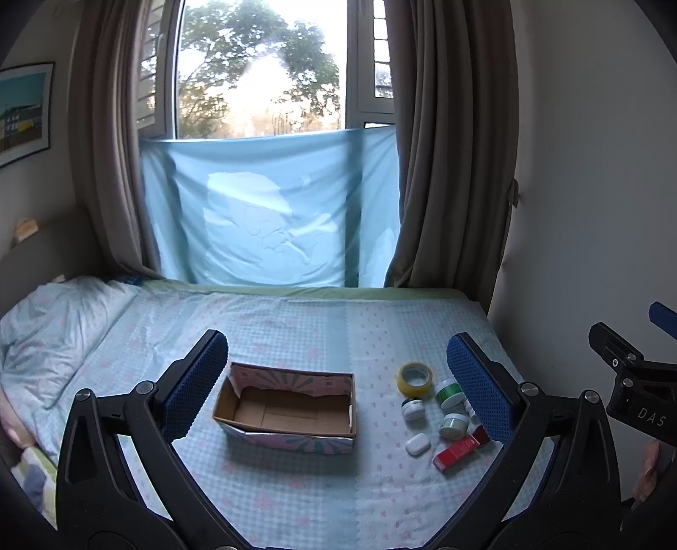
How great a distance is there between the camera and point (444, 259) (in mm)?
1050

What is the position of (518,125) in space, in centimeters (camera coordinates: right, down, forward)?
(69.5, -51.8, 73.1)

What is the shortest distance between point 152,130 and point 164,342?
3.430ft

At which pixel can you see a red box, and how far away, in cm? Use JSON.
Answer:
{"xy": [458, 451], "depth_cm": 41.7}

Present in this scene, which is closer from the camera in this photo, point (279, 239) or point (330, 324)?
point (330, 324)

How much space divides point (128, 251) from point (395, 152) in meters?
1.33

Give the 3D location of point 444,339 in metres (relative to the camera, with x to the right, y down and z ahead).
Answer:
(0.355, 0.269, 0.789)

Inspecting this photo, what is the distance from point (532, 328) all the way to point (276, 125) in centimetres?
134.0

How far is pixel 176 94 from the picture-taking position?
92.1 centimetres

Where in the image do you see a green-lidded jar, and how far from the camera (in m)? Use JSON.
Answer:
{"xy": [449, 392], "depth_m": 0.554}

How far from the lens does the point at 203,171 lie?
42.74 inches

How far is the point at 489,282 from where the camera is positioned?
1008 mm

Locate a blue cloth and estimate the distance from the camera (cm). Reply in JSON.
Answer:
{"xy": [271, 211], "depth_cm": 119.3}

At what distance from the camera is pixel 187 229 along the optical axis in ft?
4.01

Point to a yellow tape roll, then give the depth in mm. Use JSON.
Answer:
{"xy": [415, 378], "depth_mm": 667}

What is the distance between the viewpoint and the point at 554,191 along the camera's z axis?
63.2cm

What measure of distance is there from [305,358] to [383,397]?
0.859 feet

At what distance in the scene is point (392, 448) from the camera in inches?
19.03

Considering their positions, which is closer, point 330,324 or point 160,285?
point 330,324

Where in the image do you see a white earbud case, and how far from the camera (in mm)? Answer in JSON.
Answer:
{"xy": [418, 445], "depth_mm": 473}

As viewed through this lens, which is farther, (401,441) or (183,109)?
(183,109)

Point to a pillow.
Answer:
[55, 313]

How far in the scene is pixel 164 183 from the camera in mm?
1094
